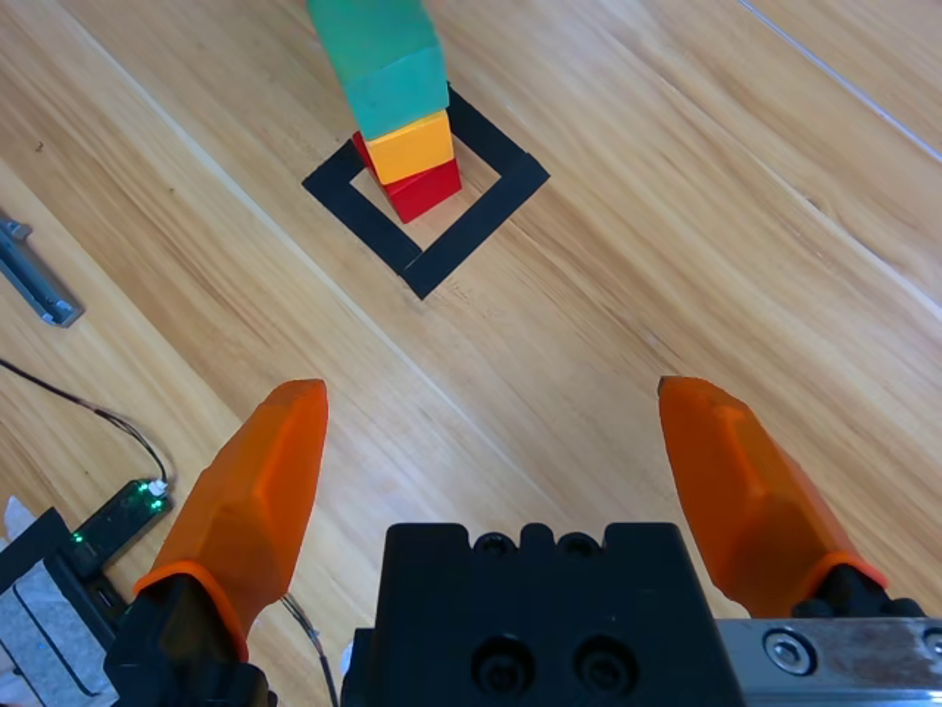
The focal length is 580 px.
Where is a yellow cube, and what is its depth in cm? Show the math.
Pixel: (420, 146)
Endpoints: (374, 163), (451, 133)
Apparent span = sqrt((451 - 374)^2 + (163 - 133)^2) = 83 px
True span ≈ 3.8 cm
Depth = focal length * true span / apparent span = 580 * 3.8 / 83 = 26.6 cm
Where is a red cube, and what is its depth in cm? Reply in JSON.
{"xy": [414, 195], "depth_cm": 30.3}
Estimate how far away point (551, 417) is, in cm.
31.1
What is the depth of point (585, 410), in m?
0.311
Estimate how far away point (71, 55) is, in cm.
35.8
